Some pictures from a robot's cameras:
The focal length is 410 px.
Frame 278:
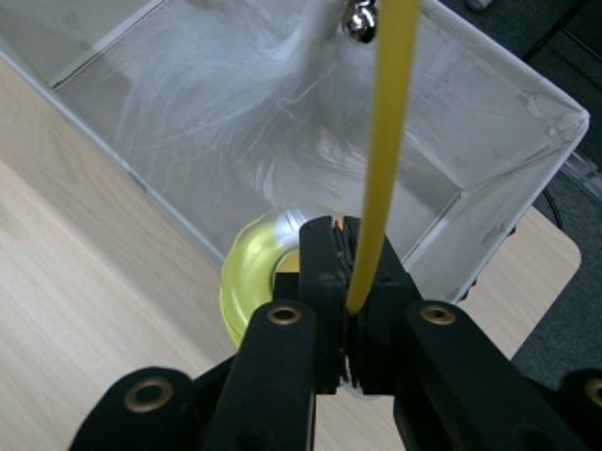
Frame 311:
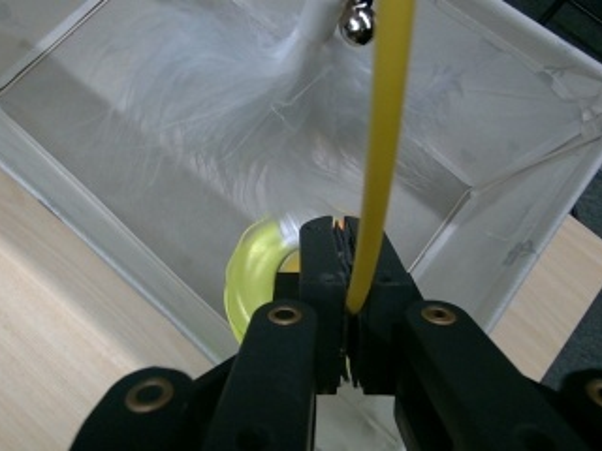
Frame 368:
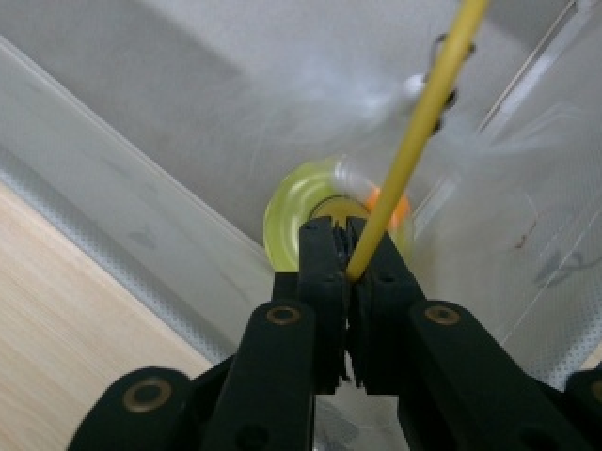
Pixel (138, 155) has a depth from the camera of 29.1 cm.
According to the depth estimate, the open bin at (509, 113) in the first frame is 36.5 cm from the camera.
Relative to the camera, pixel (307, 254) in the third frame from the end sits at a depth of 9.6 cm.
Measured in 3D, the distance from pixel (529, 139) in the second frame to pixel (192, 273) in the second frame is 31.7 cm.
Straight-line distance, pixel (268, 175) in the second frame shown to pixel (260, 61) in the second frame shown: 13.1 cm.
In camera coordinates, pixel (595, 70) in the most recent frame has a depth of 19.3 cm.
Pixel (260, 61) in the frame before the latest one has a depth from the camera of 44.3 cm.
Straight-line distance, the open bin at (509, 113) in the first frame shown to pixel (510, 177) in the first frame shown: 5.9 cm.
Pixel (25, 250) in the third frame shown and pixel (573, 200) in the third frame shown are 34.2 cm apart.
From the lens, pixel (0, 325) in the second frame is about 38.3 cm away.
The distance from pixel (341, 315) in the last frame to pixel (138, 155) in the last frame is 25.1 cm.
